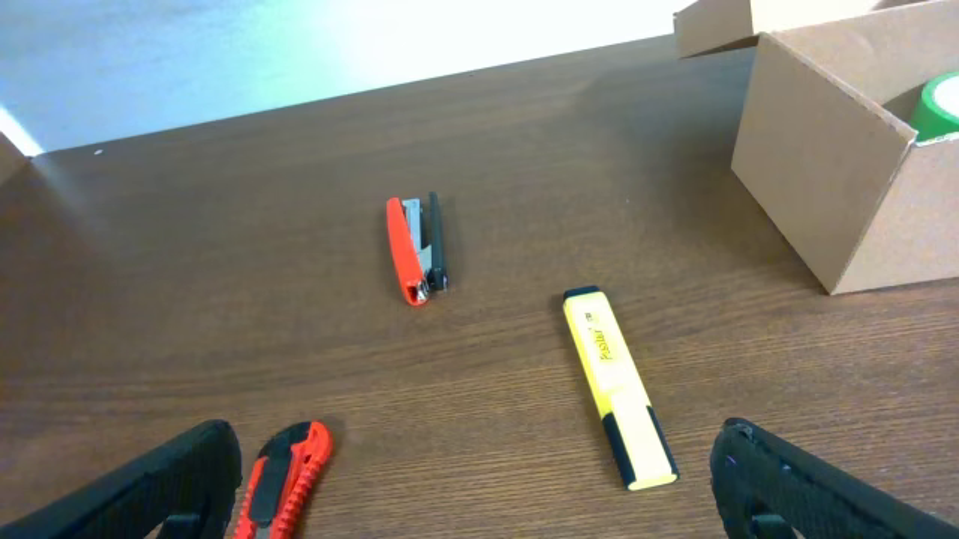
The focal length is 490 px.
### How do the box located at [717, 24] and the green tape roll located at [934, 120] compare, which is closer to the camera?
The green tape roll

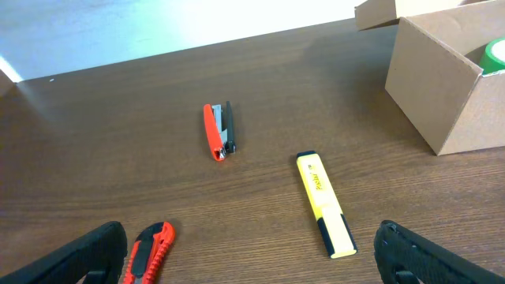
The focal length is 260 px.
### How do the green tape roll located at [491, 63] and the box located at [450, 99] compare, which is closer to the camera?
The box

